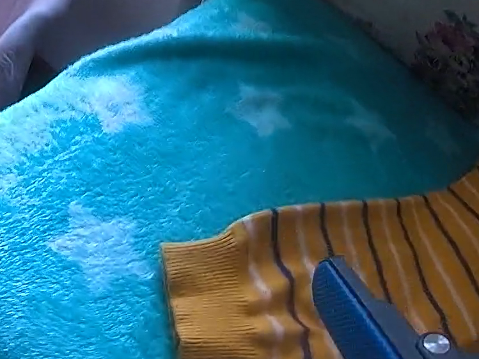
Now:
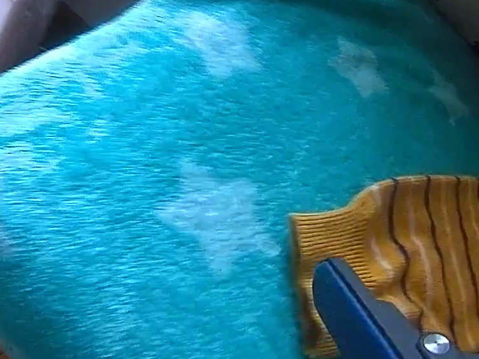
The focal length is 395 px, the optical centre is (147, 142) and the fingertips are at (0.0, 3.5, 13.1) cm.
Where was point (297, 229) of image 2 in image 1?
[166, 256]
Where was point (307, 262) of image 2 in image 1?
[177, 283]
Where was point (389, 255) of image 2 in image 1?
[269, 277]
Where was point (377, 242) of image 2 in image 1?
[257, 266]
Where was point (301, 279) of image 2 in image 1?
[172, 298]
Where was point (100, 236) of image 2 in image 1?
[2, 260]
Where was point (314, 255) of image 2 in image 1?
[181, 278]
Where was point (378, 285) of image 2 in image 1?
[252, 305]
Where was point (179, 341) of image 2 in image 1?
[59, 342]
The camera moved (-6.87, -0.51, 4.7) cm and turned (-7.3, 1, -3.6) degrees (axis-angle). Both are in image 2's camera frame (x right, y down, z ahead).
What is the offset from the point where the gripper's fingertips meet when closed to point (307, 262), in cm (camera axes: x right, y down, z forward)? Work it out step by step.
Same point in image 1: (177, 283)
Lens distortion: too large to triangulate
Depth by eye: about 17.0 cm
Right of the camera: about 7.6 cm
Down from the camera: about 5.6 cm
Offset = (right, down, depth) - fingertips = (7.6, 5.6, 17.0) - (0.0, 3.5, 13.1) = (7.6, 2.1, 3.9) cm
Would the fingertips close on that exact spot? no
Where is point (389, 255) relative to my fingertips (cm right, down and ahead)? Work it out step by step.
Same point in image 1: (269, 277)
Lens distortion: too large to triangulate
Depth by eye: about 18.2 cm
Right of the camera: about 13.3 cm
Down from the camera: about 6.2 cm
Offset = (right, down, depth) - fingertips = (13.3, 6.2, 18.2) - (0.0, 3.5, 13.1) = (13.3, 2.7, 5.1) cm
Would the fingertips close on that exact spot? no
